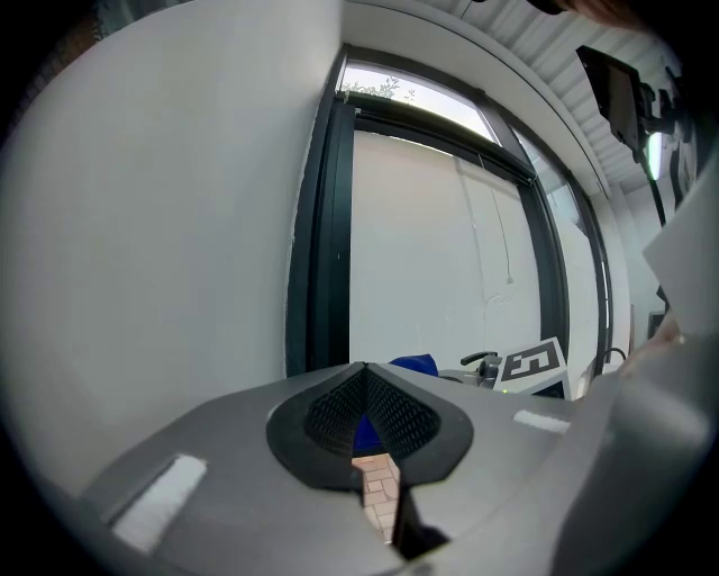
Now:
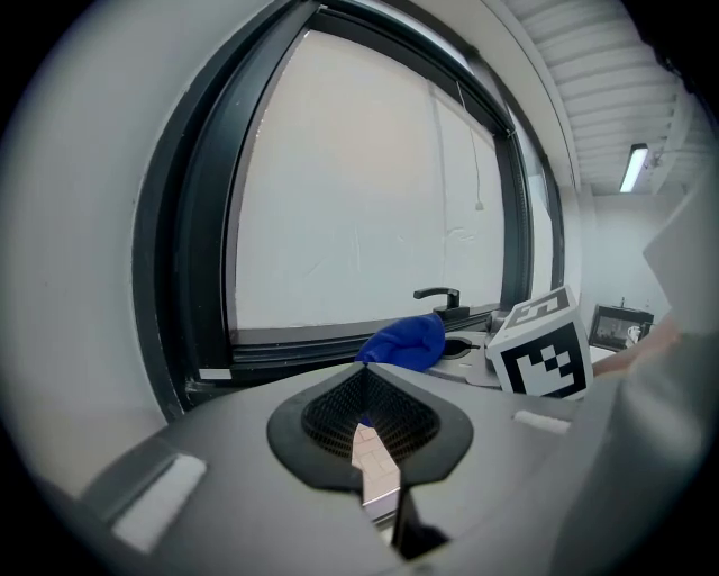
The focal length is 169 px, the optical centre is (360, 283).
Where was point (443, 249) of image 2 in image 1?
[482, 318]
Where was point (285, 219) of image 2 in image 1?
[371, 321]
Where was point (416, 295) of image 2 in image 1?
[463, 362]
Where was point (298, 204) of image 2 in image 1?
[378, 309]
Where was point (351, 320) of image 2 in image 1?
hidden
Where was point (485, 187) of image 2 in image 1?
[516, 246]
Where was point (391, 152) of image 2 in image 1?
[436, 251]
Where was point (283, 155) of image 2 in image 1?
[363, 274]
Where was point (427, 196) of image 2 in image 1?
[467, 279]
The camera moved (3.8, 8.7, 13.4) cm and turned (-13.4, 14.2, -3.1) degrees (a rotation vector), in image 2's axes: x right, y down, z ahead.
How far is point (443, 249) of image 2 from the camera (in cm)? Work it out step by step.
Match in image 1: (482, 318)
Lens distortion: too large to triangulate
Depth by eye ≈ 36.5 cm
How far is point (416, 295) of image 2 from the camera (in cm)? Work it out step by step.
Match in image 1: (463, 362)
Lens distortion: too large to triangulate
Depth by eye ≈ 29.0 cm
